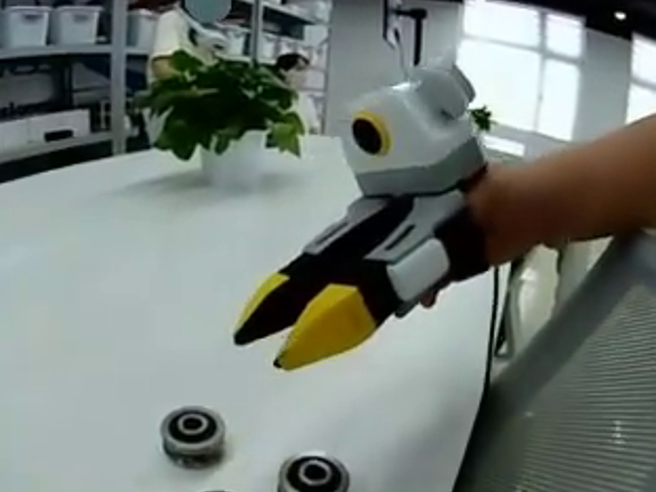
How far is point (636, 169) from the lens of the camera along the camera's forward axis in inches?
10.44

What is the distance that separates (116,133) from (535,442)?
2.730 meters

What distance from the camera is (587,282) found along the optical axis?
320 millimetres

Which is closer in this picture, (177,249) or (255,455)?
(255,455)

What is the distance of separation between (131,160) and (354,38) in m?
4.665

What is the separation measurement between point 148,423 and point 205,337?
120 mm

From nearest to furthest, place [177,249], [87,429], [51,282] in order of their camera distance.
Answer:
[87,429], [51,282], [177,249]

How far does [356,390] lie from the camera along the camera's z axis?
33.7 cm

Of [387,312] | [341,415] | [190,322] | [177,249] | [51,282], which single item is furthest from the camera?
[177,249]

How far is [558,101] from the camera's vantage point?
4595 millimetres

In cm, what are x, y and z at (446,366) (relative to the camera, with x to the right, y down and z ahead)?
(10.8, 10.5, 38.0)

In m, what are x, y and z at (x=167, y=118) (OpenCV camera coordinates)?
(-0.326, -0.275, 0.866)

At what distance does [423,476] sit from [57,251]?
54.7 centimetres

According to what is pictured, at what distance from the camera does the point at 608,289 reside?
0.958 feet

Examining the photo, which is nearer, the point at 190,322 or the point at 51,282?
the point at 190,322

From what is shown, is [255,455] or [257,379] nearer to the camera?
[255,455]

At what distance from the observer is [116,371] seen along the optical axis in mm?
319

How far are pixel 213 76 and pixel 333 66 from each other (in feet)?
15.951

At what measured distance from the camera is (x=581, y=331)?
0.990 ft

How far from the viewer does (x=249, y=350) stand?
1.224 ft

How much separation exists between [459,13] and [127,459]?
18.951 feet

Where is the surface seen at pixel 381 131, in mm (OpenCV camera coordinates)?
(31, -65, 245)

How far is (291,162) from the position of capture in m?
1.267
